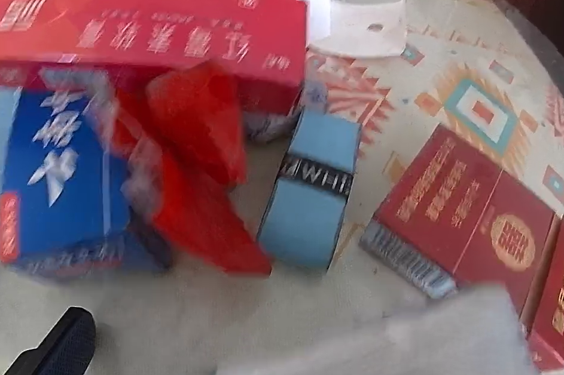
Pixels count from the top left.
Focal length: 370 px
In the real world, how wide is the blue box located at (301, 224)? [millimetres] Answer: Best guess: 25 millimetres.
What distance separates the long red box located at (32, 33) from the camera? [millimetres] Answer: It's roughly 99 millimetres from the lens.
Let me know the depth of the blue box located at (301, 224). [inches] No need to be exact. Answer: 5 inches.
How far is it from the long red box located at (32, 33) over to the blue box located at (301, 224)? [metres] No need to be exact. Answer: 0.11 metres
